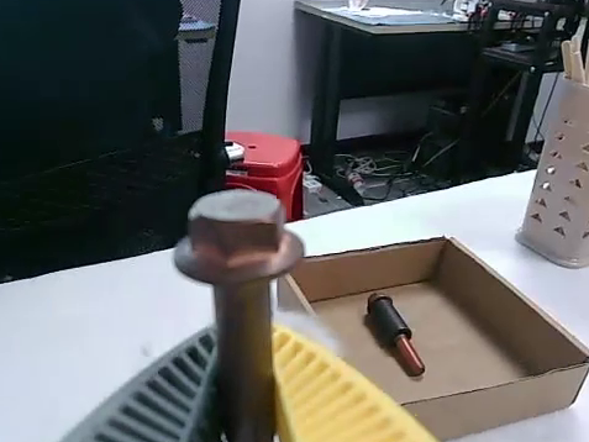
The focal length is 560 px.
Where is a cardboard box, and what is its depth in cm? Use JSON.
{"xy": [505, 366], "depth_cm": 39.0}
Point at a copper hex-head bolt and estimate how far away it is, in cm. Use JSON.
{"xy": [236, 248], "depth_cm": 9.2}
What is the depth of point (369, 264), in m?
0.452
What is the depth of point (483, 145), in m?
2.319
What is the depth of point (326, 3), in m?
2.277
